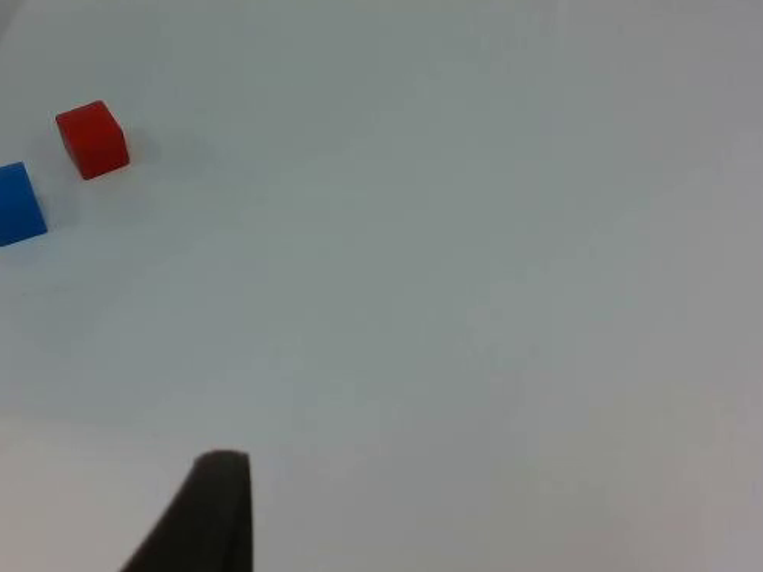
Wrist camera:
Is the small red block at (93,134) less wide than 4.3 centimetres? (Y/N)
Y
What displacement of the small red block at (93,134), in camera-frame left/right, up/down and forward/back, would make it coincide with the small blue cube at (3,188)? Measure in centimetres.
4.1 centimetres left, 3.3 centimetres down and 2.8 centimetres back
